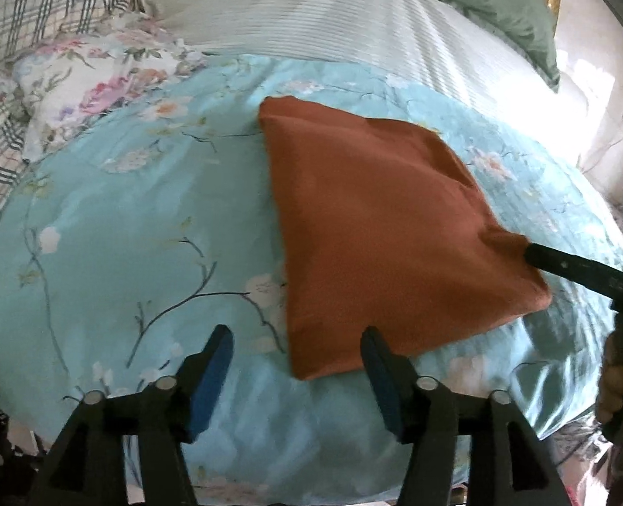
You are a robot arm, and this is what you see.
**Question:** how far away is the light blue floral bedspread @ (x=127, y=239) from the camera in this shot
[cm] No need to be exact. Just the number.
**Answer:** 19

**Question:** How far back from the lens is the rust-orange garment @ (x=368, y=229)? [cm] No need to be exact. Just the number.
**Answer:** 19

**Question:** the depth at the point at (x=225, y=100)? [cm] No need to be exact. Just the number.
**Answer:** 37

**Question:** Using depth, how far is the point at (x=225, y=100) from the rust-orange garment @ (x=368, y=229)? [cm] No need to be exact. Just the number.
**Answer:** 34

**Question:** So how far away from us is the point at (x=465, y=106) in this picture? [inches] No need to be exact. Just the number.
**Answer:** 21

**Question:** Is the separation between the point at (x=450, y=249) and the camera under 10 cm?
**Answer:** no

